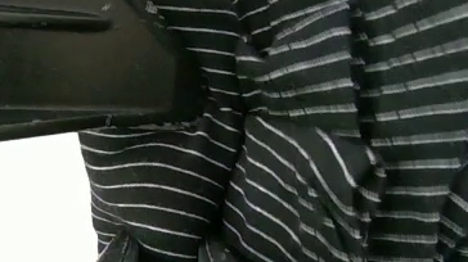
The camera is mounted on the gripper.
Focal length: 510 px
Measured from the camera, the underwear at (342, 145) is 98 millimeters away.
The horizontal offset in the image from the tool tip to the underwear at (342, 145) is 36 millimeters to the right.
